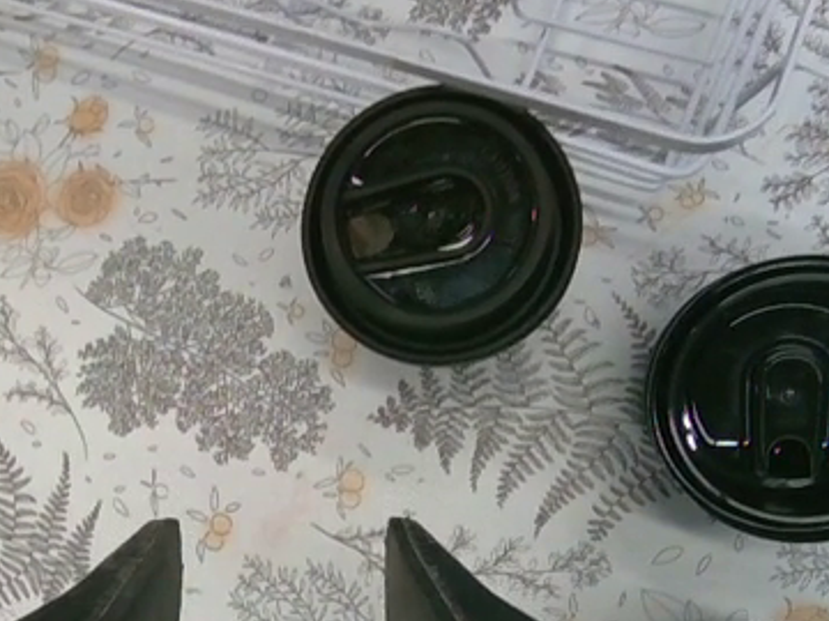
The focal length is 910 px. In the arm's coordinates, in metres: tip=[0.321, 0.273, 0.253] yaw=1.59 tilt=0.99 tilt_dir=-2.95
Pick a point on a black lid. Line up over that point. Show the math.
Black lid: pixel (807, 385)
Going straight down, the gripper lands at: (429, 521)
Error right in the picture ≈ 0.129 m
Error up in the picture ≈ 0.046 m
Picture right, in the arm's axes = (cos(yaw), sin(yaw)) = (cos(1.59), sin(1.59)) = (-0.019, 1.000)
Picture up, in the arm's axes = (-sin(yaw), cos(yaw)) = (-1.000, -0.019)
Move = error right · picture right + error up · picture up = 0.129 · (-0.019, 1.000) + 0.046 · (-1.000, -0.019) = (-0.048, 0.128) m
Goal = tip + move = (0.321, 0.273) + (-0.048, 0.128) = (0.273, 0.401) m
Distance to move = √((-0.048)² + 0.128²) = 0.137 m
Lined up already (within 0.02 m)? 0.137 ≥ 0.02, so no
